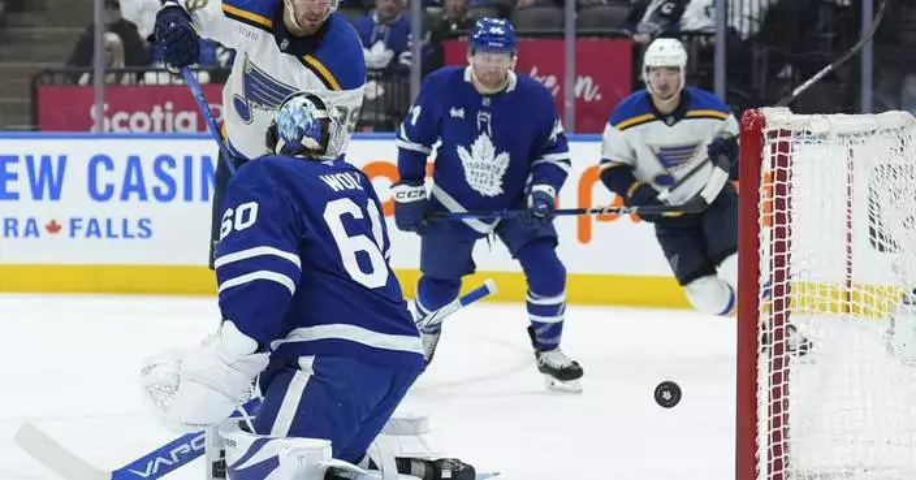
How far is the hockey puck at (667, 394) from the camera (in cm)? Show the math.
Opposite edges: (653, 394), (682, 394)
Physical span ≈ 7.6 cm
Apparent span = 682 - 653 = 29 px
Focal length ≈ 3250 px
Depth = focal length * physical span / apparent span = 3250 * 7.6 / 29 = 851.7 cm
